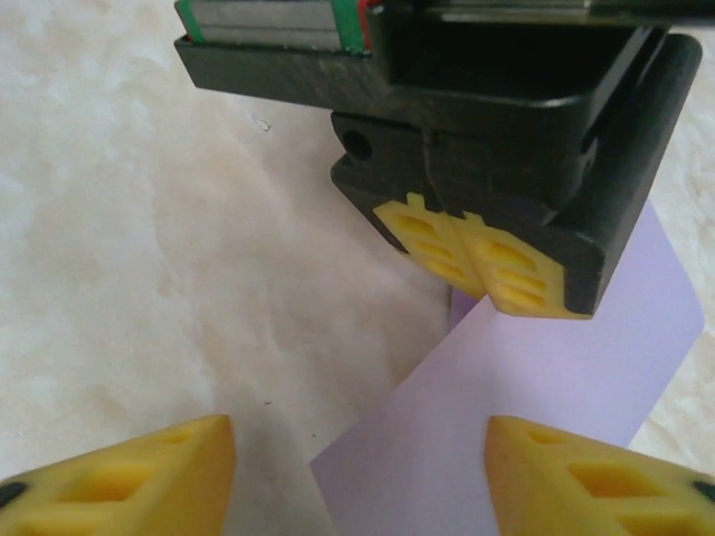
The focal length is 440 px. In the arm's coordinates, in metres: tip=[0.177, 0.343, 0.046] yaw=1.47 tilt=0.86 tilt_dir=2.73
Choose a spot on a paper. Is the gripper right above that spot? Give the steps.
Paper: pixel (403, 474)
Where the gripper would land: (314, 438)
Error right in the picture ≈ 0.028 m
Error up in the picture ≈ -0.011 m
Picture right, in the arm's axes = (cos(yaw), sin(yaw)) = (cos(1.47), sin(1.47)) = (0.101, 0.995)
Picture up, in the arm's axes = (-sin(yaw), cos(yaw)) = (-0.995, 0.101)
Move = error right × picture right + error up × picture up = 0.028 × (0.101, 0.995) + (-0.011) × (-0.995, 0.101) = (0.014, 0.027) m
Goal = tip + move = (0.177, 0.343) + (0.014, 0.027) = (0.191, 0.370) m
Length of the move = √(0.014² + 0.027²) = 0.030 m
Lined up (within 0.02 m)? 0.030 ≥ 0.02, so no
